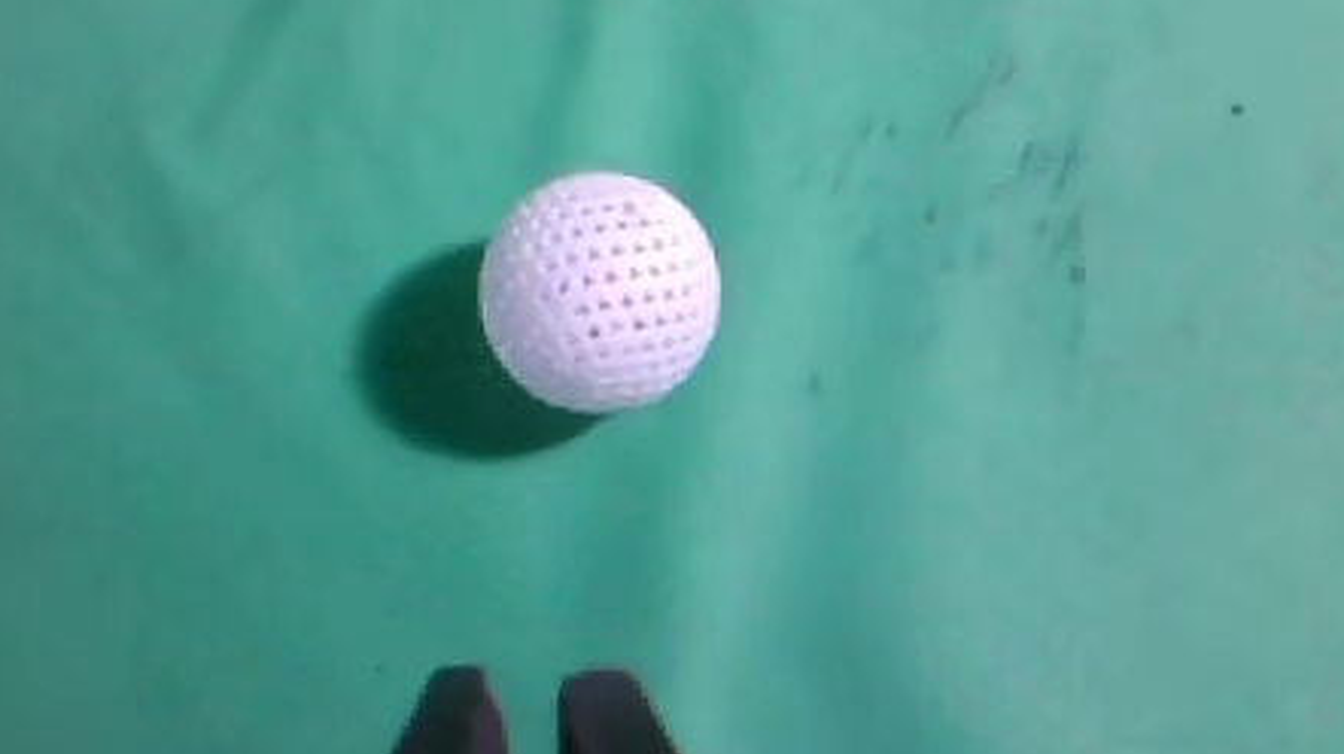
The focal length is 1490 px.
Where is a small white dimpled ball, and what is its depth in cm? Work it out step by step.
Pixel: (597, 275)
Endpoints: (481, 293), (719, 293)
Size in pixels = 719 - 481 = 238 px
Physical size ≈ 3.8 cm
Depth = focal length · physical size / size in pixels = 1490 · 3.8 / 238 = 23.8 cm
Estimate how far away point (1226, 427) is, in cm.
26.9
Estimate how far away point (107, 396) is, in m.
0.266
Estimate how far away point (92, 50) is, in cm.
28.8
